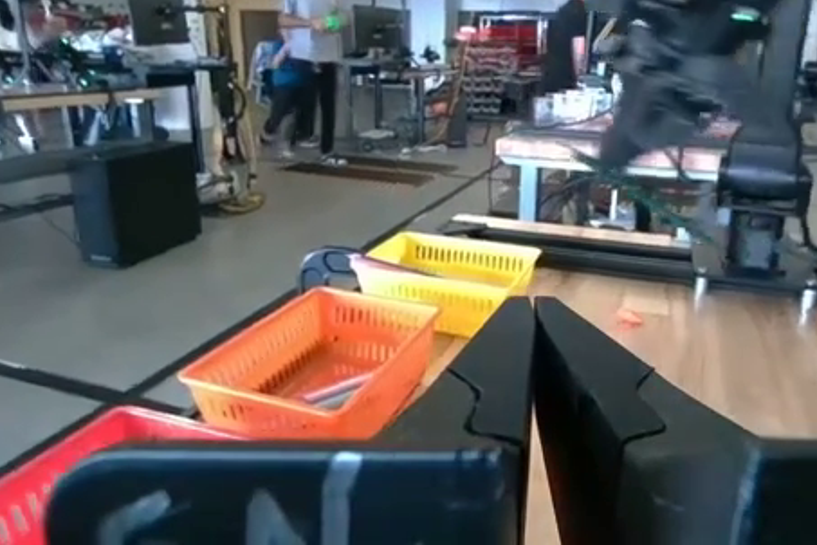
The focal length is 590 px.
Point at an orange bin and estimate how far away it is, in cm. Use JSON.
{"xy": [341, 336], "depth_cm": 47.8}
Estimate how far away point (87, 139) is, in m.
3.51
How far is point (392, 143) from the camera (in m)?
5.90
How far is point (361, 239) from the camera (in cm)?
354.3
